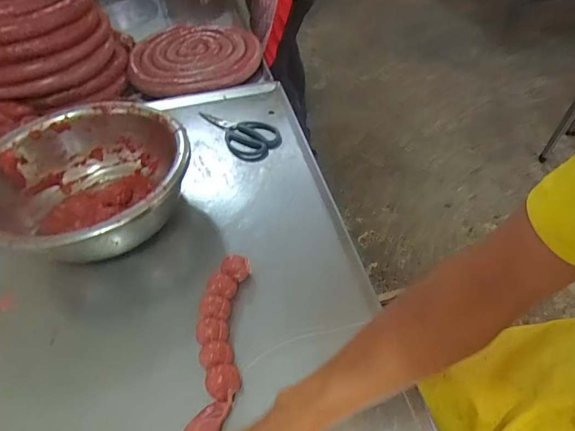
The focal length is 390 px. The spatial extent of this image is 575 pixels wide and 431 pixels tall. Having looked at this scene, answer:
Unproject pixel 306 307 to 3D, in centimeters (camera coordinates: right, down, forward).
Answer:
(4.0, 17.8, 73.3)

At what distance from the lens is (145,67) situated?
36.32 inches

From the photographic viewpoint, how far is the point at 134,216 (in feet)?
1.713

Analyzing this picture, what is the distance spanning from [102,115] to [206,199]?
210mm

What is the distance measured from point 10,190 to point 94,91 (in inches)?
12.87

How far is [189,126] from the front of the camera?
0.790m

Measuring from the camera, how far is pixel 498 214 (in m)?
1.623

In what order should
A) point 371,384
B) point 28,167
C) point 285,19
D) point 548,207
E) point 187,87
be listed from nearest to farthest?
point 548,207, point 371,384, point 28,167, point 187,87, point 285,19

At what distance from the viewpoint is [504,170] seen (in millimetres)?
1732

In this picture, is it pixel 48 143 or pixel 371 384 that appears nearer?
pixel 371 384

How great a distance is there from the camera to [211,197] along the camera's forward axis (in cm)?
68.8

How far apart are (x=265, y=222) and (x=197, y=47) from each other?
501mm

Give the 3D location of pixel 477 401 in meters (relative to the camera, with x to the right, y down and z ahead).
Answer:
(0.222, 0.217, 0.415)

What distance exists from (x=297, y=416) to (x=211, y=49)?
0.839 meters

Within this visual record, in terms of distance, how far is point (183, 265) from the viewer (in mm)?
661

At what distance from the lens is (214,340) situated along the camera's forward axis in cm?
47.1

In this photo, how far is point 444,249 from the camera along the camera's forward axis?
1.534 m

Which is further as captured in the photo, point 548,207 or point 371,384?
point 371,384

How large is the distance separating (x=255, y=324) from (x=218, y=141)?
0.350 metres

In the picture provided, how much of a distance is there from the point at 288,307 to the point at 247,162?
0.911 feet

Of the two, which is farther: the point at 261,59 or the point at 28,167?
the point at 261,59

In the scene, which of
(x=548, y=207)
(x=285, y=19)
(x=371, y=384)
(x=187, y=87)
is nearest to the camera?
(x=548, y=207)

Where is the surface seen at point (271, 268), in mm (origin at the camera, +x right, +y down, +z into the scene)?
(-25, 98, 712)
